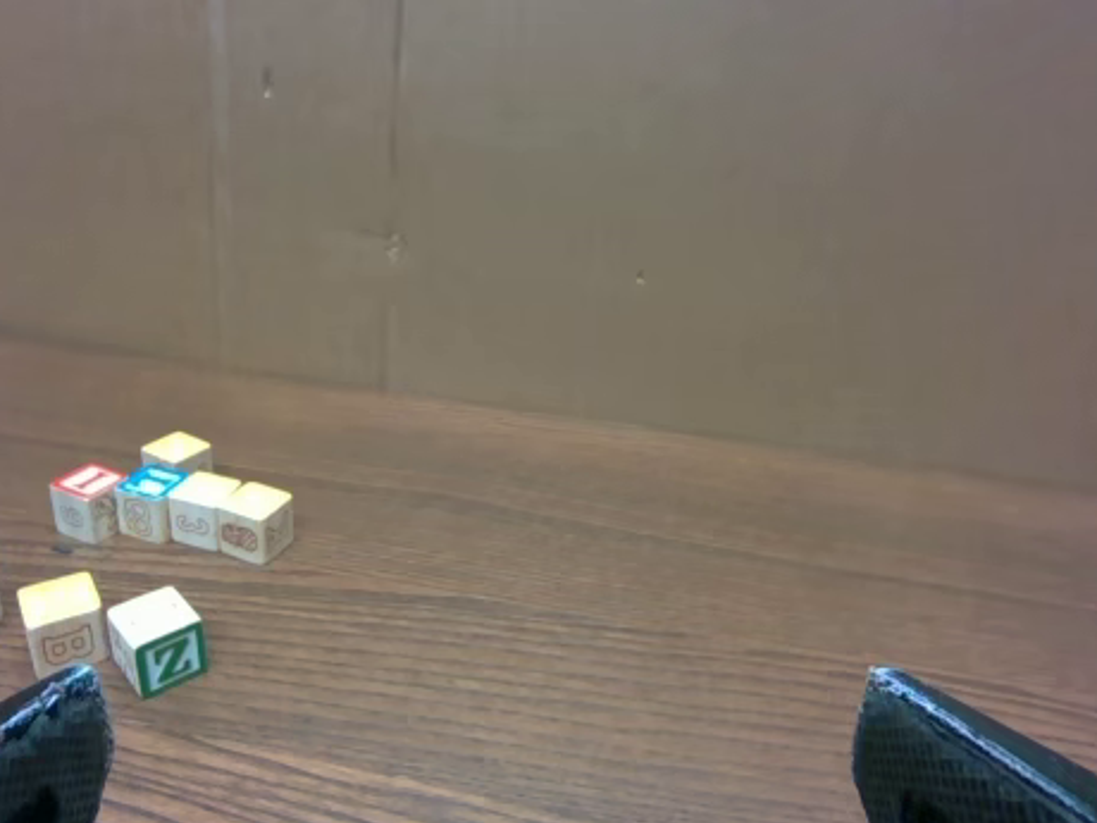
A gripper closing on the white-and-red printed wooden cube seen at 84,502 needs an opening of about 0.034 metres.
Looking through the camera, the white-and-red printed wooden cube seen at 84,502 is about 0.415 metres away.
